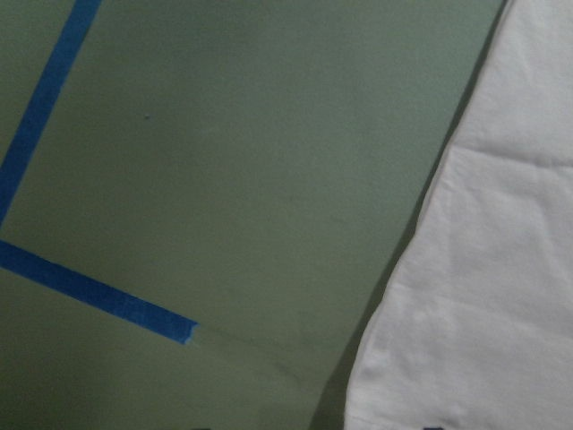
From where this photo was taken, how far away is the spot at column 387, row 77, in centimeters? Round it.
Depth: 17 centimeters.

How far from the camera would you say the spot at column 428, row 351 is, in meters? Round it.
It's about 0.17 meters away.

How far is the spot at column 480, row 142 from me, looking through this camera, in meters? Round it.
Looks like 0.17 meters.

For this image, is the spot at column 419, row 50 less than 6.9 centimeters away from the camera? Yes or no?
no

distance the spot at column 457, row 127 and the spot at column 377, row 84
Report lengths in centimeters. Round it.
4 centimeters

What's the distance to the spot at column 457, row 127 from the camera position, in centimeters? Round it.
Roughly 17 centimeters.

